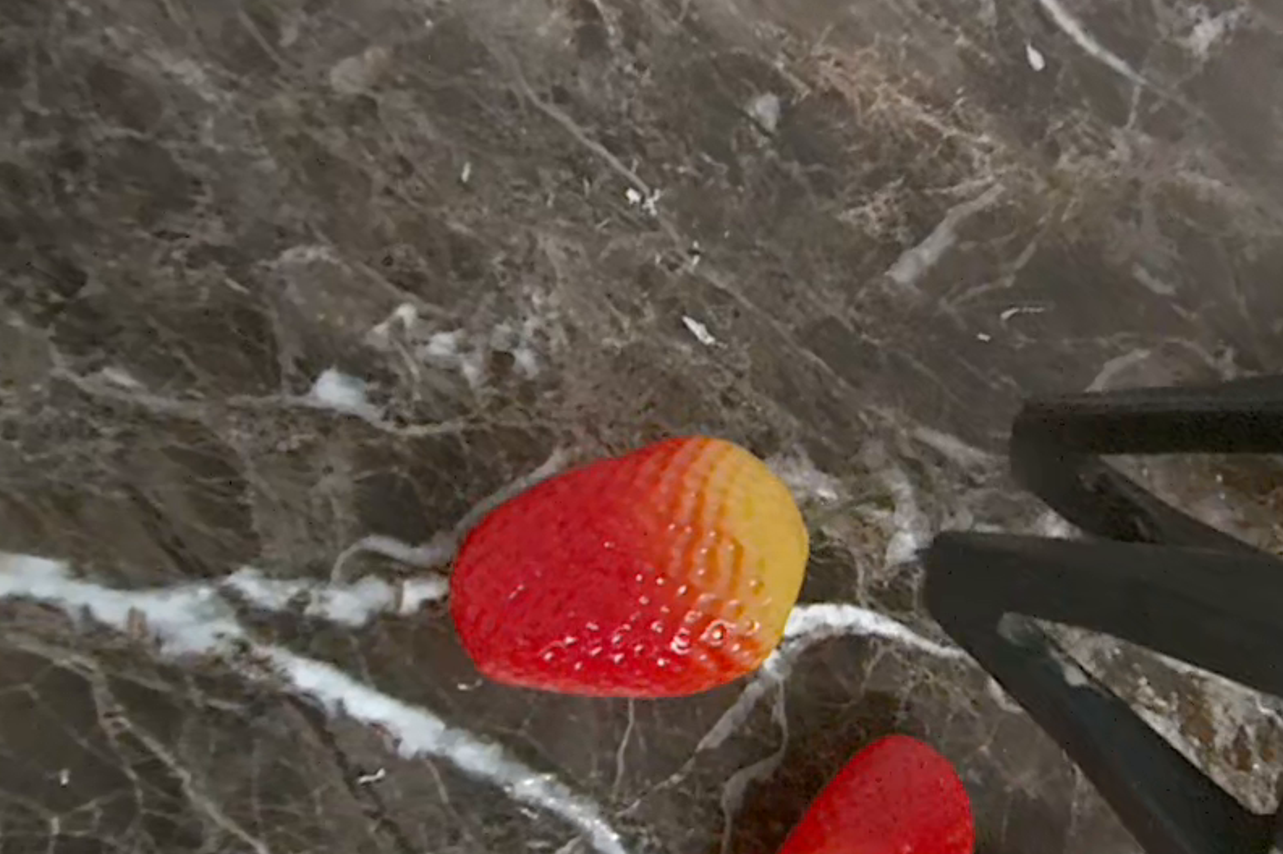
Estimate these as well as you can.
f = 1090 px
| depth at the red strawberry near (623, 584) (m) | 0.176 |
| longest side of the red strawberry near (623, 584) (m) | 0.059 |
